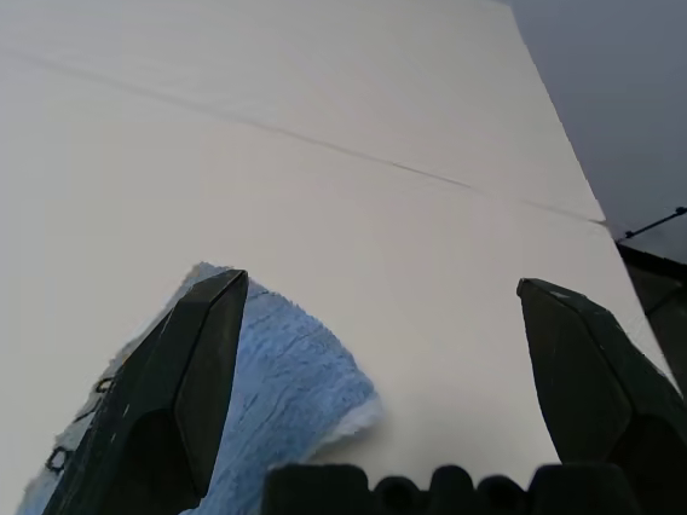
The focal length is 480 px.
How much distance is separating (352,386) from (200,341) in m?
0.14

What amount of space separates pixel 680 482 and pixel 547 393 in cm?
3.8

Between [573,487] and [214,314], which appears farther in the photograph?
[214,314]

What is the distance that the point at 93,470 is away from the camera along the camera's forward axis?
64mm

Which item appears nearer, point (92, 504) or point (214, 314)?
point (92, 504)

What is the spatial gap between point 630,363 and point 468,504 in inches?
1.74

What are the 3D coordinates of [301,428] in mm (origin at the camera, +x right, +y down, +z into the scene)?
(-18, 73, 202)

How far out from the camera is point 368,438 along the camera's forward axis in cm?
22.1

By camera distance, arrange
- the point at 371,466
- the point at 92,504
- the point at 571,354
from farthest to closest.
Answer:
1. the point at 371,466
2. the point at 571,354
3. the point at 92,504

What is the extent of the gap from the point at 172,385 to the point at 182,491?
0.068 feet

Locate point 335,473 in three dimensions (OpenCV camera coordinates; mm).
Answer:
(-1, 29, 63)

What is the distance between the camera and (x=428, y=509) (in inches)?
2.33

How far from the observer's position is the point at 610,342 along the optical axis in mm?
88

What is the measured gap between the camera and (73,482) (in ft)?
0.20

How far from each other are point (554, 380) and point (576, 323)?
1.5 cm

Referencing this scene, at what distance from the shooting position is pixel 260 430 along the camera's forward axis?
7.76 inches

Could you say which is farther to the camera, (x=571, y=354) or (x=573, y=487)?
(x=571, y=354)

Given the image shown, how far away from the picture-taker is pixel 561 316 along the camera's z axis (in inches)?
4.00

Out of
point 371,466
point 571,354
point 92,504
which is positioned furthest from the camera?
point 371,466

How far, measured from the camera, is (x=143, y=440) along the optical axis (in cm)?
7.2

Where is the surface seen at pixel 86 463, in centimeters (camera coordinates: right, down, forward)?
(-3.5, 2.8, 6.5)

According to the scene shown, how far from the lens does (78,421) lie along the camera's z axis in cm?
19.6
